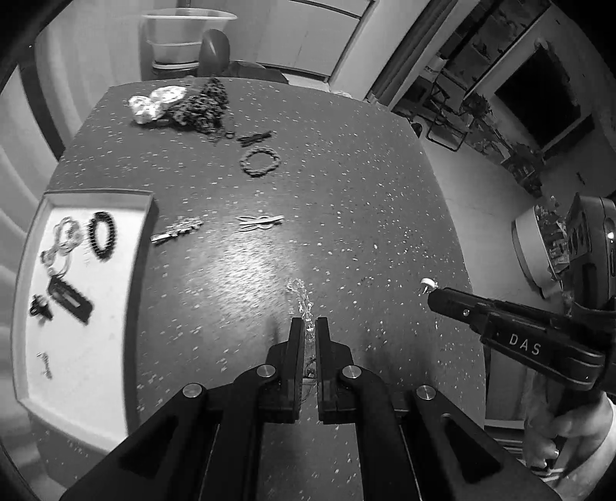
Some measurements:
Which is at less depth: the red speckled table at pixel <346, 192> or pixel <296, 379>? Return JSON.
{"estimate": "pixel <296, 379>"}
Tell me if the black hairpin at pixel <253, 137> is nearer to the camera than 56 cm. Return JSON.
{"estimate": true}
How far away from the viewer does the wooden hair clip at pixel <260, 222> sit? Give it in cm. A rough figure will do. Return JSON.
{"estimate_cm": 28}
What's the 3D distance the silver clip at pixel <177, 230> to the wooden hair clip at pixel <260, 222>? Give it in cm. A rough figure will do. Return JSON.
{"estimate_cm": 10}
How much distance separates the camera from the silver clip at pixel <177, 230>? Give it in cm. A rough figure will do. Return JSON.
{"estimate_cm": 24}
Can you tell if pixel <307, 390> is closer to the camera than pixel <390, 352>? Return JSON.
{"estimate": true}
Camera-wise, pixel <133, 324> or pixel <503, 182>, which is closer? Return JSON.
{"estimate": "pixel <133, 324>"}
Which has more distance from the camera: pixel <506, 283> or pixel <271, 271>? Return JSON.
{"estimate": "pixel <506, 283>"}
